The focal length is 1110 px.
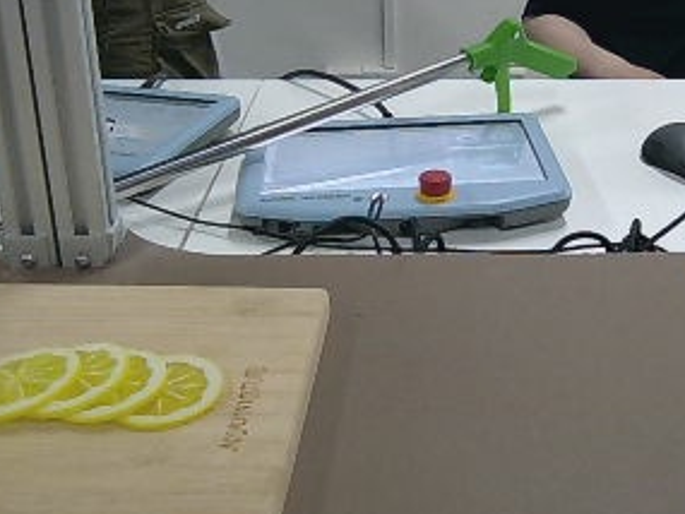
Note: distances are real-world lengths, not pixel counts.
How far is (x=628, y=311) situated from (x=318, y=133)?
55.7cm

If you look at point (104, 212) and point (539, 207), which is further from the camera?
point (539, 207)

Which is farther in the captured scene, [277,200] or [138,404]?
[277,200]

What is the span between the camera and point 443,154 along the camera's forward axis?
107.5cm

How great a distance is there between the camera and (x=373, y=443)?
21.34 inches

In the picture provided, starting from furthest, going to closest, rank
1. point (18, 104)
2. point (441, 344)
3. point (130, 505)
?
point (18, 104) → point (441, 344) → point (130, 505)

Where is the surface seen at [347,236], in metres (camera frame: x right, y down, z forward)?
(0.005, -0.018, 0.960)

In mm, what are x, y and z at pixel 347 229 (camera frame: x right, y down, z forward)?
(5, -24, 969)

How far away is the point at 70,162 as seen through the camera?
2.213 ft

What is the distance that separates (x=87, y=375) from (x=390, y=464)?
151 mm

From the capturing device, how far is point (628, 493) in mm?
496

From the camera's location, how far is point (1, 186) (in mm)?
683

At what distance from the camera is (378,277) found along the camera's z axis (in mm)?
692

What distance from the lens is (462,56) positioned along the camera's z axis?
1.155 m

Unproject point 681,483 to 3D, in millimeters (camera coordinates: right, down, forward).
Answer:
(155, 104, 500)

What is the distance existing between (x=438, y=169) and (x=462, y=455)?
0.546 metres

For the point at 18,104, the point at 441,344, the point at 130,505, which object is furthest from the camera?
the point at 18,104

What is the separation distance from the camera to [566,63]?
122.9 centimetres

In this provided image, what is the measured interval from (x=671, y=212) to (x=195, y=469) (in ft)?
2.061

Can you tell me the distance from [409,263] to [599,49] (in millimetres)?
1108

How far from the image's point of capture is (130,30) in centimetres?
167.8

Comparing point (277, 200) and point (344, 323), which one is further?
point (277, 200)

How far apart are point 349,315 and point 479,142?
0.487 m
